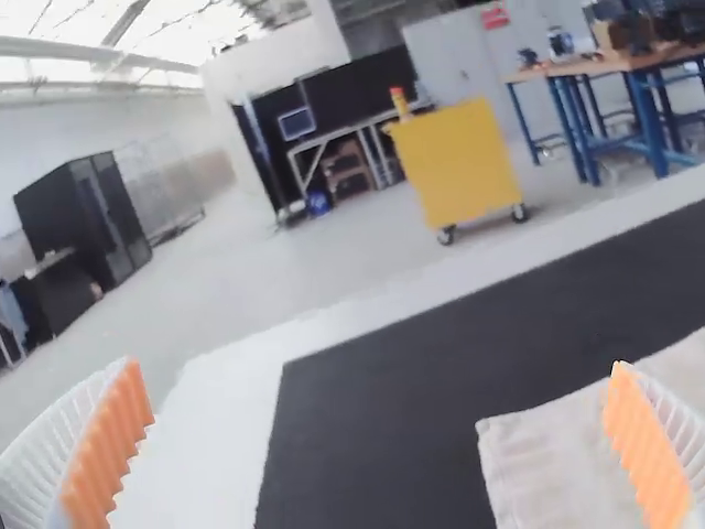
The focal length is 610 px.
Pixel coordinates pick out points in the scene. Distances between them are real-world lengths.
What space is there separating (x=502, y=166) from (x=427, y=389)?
10.828 feet

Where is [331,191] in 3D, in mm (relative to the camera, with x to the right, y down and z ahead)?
(-546, -936, 6719)

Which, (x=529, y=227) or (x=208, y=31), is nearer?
(x=529, y=227)

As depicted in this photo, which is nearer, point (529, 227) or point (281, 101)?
point (529, 227)

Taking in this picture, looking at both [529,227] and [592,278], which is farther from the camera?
[529,227]

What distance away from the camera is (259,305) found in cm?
398.6

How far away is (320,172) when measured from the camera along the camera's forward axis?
266.29 inches

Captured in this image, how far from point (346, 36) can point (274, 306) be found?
498.2cm

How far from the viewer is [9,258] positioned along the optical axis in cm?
531.1

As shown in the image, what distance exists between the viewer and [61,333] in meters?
5.378

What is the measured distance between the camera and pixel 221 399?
865 mm

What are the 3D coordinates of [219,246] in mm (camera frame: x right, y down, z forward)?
(-1814, -330, 6693)

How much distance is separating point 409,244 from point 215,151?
5672 millimetres

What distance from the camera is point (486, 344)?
0.729 meters

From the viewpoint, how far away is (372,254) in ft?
13.893

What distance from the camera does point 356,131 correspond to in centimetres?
658.1

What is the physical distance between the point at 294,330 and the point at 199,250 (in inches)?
240.04

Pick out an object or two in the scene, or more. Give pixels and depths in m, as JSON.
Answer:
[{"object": "towel", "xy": [551, 468], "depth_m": 0.461}]
